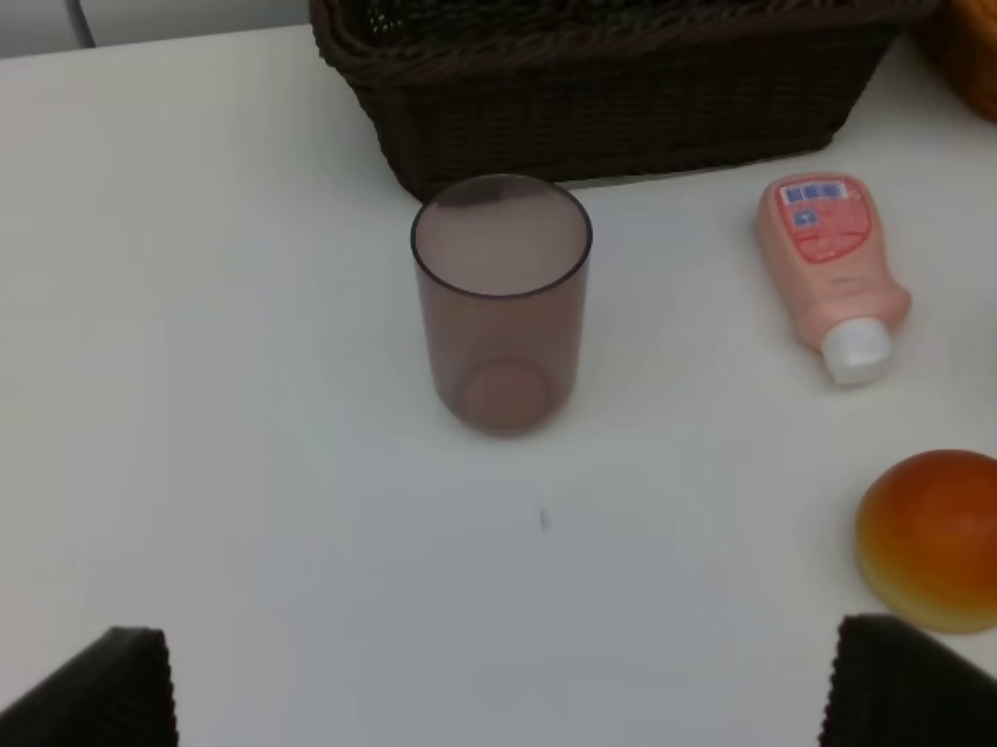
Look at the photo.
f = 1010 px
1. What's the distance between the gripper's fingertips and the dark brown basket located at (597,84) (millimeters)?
~391 millimeters.
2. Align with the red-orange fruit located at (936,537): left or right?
Right.
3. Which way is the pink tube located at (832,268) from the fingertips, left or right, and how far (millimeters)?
Right by 156 millimeters.
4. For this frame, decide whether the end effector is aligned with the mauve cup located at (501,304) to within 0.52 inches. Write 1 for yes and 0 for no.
0
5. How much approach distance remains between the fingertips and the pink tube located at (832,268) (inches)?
~13.0 inches.
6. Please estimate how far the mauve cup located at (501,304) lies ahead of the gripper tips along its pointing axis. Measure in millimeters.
~242 millimeters.
